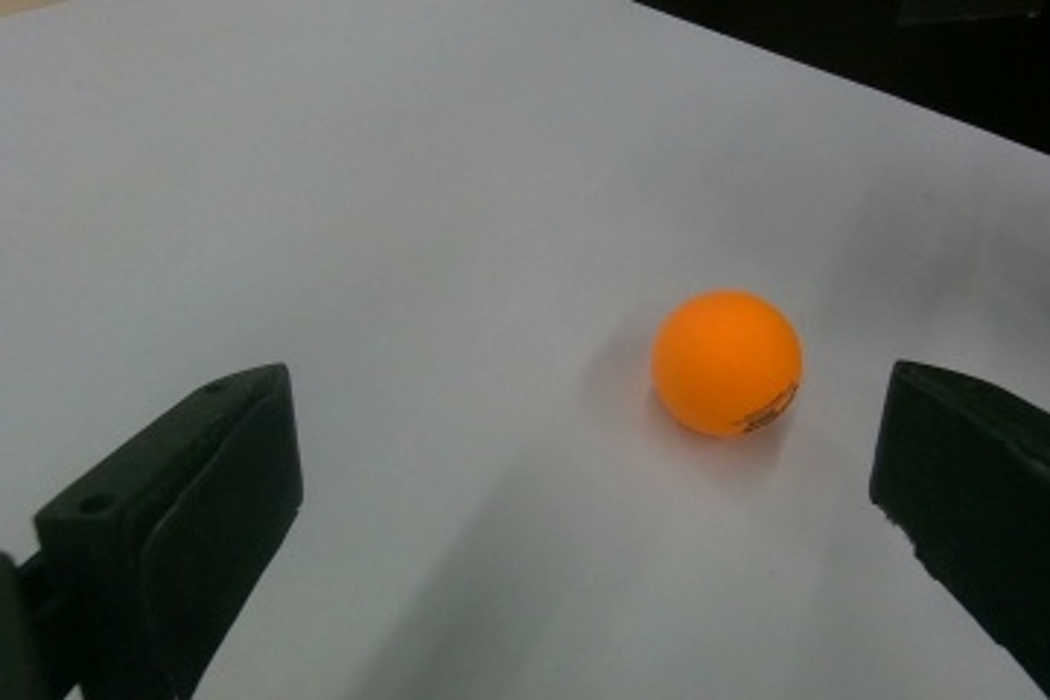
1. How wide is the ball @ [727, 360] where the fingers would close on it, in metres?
0.039 m.
